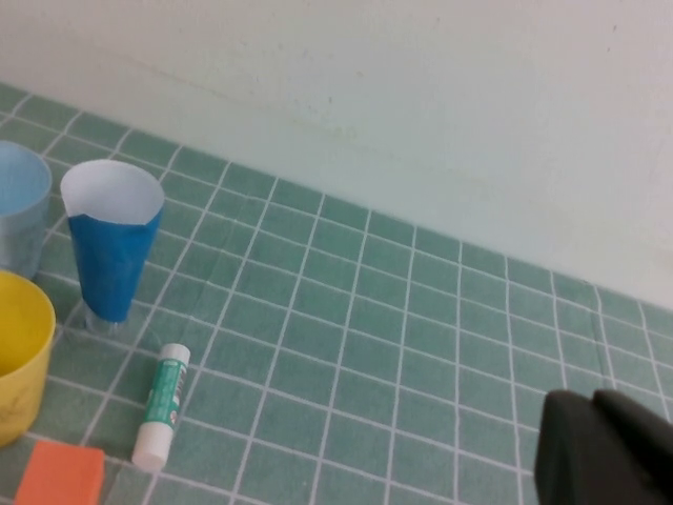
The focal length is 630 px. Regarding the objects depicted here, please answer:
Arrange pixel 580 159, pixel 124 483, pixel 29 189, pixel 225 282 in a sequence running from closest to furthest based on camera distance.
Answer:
pixel 124 483 → pixel 29 189 → pixel 225 282 → pixel 580 159

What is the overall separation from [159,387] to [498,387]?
269 millimetres

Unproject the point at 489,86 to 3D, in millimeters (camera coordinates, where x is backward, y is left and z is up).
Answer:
(-537, -135, 146)

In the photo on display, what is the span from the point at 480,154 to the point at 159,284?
1.000 ft

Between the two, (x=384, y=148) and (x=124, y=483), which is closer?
(x=124, y=483)

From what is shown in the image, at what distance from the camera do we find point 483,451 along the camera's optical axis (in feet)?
1.524

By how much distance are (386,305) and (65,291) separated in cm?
25.1

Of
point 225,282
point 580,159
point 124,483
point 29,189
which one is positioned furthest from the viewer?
point 580,159

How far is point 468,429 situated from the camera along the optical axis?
0.475m

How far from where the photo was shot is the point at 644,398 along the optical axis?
556 mm

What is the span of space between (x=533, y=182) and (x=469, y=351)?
0.575 feet

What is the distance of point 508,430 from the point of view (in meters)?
0.485

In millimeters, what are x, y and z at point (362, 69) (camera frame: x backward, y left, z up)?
(-543, -28, 162)

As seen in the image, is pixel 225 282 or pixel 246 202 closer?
pixel 225 282

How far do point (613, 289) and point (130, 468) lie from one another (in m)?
0.500

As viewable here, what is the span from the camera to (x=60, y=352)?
419 mm

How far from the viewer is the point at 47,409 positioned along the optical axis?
0.390 metres

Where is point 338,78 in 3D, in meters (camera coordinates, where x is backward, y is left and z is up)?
(-0.551, -0.007, 0.158)

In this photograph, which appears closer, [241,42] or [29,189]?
[29,189]

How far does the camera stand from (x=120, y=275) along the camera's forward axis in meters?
0.384

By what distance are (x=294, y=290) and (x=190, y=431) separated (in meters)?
0.154

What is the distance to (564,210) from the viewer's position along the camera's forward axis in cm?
60.5

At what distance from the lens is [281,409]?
438mm
